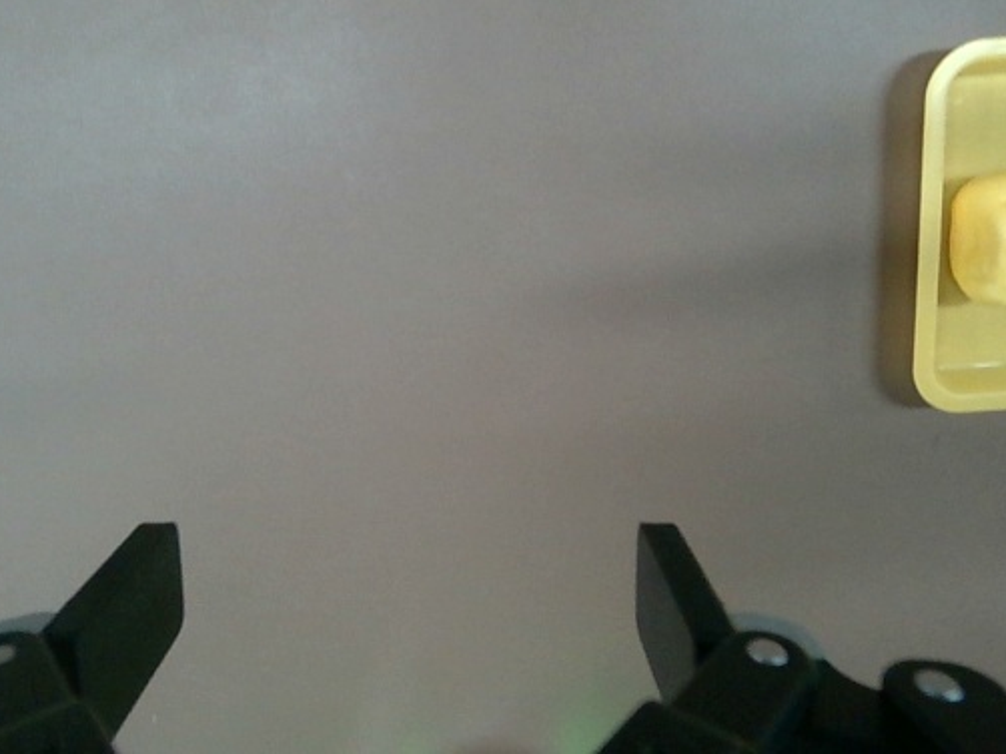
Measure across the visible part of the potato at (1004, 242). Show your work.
Actual span ≈ 9.1 cm
Edge pixels: (1004, 173), (1004, 305)
Span in pixels = 305 - 173 = 132 px
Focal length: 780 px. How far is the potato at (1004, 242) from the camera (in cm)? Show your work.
Distance = focal length · actual span / span in pixels = 780 · 9.1 / 132 = 53.8 cm
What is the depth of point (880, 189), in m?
0.550
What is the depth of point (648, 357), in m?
0.583
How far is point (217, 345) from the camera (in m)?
0.602
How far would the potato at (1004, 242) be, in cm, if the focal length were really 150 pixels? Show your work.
Distance = focal length · actual span / span in pixels = 150 · 9.1 / 132 = 10.3 cm
